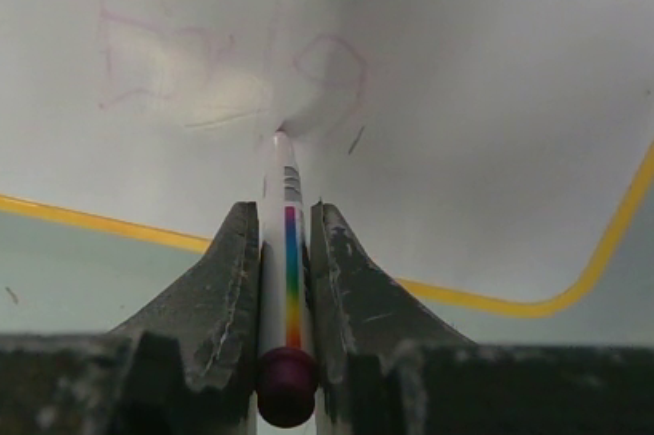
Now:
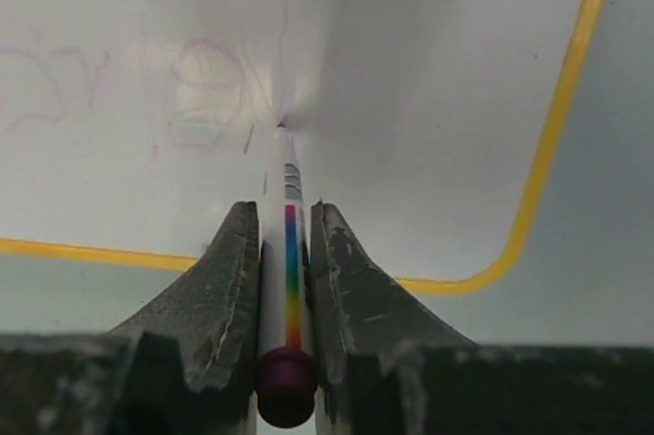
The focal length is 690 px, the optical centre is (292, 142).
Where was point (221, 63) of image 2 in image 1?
[345, 61]
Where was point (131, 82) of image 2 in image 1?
[251, 69]
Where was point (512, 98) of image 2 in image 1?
[619, 130]
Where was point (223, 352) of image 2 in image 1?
on the gripper
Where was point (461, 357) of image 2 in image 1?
on the gripper
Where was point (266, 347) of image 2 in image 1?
on the gripper
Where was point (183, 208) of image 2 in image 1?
hidden
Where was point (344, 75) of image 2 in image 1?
[463, 89]
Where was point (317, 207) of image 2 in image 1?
on the gripper
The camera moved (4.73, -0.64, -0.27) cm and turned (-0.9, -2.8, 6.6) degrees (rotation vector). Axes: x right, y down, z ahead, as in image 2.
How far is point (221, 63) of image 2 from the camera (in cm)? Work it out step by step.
Match in image 1: (345, 61)
Lens distortion: small
With the camera's turn undone = (345, 61) rotated by (0.9, 2.8, -6.6) degrees = (369, 42)
Shift in x = 369 - 221 = 148 px
Pixels from centre = 369 - 292 = 77 px
Depth = (focal length * move right - pixels from centre * move ahead) / shift = (690 * 4.73 - 77 * (-0.27)) / 148 = (3263.7 - (-20.79)) / 148 = 3284.49 / 148 = 22.2 cm
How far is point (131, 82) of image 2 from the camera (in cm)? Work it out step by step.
Match in image 1: (251, 69)
Lens distortion: small
With the camera's turn undone = (251, 69) rotated by (0.9, 2.8, -6.6) degrees = (276, 61)
Shift in x = 276 - 131 = 145 px
Pixels from centre = 276 - 292 = -16 px
Depth = (focal length * move right - pixels from centre * move ahead) / shift = (690 * 4.73 - (-16) * (-0.27)) / 145 = (3263.7 - 4.32) / 145 = 3259.38 / 145 = 22.5 cm
